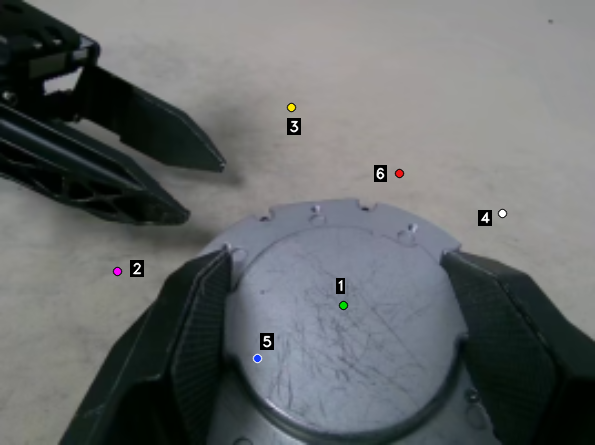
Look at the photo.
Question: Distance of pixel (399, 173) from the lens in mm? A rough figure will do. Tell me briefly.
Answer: Pixel (399, 173) appears at a camera distance of 181 mm.

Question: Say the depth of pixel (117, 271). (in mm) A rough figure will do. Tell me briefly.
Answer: The depth of pixel (117, 271) is 137 mm.

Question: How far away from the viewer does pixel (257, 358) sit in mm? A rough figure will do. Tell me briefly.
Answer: The image puts pixel (257, 358) at a depth of 83 mm.

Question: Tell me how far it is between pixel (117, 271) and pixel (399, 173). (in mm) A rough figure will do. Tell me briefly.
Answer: Going straight from pixel (117, 271) to pixel (399, 173) covers 133 mm.

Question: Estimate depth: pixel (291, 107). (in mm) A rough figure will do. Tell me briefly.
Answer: The image puts pixel (291, 107) at a depth of 221 mm.

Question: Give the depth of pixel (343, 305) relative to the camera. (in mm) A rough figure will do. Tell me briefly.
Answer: The scene depth at pixel (343, 305) is 92 mm.

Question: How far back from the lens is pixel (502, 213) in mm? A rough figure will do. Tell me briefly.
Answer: The camera's distance to pixel (502, 213) comes out to 160 mm.

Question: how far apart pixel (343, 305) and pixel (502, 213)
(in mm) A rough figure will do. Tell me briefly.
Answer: Pixel (343, 305) and pixel (502, 213) sit about 108 mm from each other.

